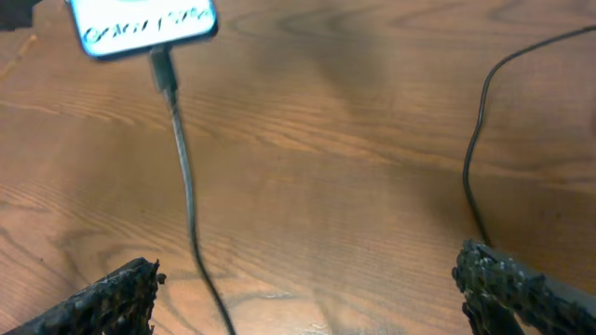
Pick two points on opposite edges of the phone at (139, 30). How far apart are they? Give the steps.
Real size ≈ 7.4 cm
Endpoints: (76, 30), (217, 30)
Apparent size = 217 − 76 = 141 px
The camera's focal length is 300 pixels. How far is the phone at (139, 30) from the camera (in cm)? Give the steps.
Distance from the camera = focal length × real size / apparent size = 300 × 7.4 / 141 = 15.7 cm
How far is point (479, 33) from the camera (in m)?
0.42
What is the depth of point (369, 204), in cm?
36.1
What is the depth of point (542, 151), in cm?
33.3
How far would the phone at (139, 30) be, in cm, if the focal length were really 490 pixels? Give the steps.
Distance from the camera = focal length × real size / apparent size = 490 × 7.4 / 141 = 25.7 cm
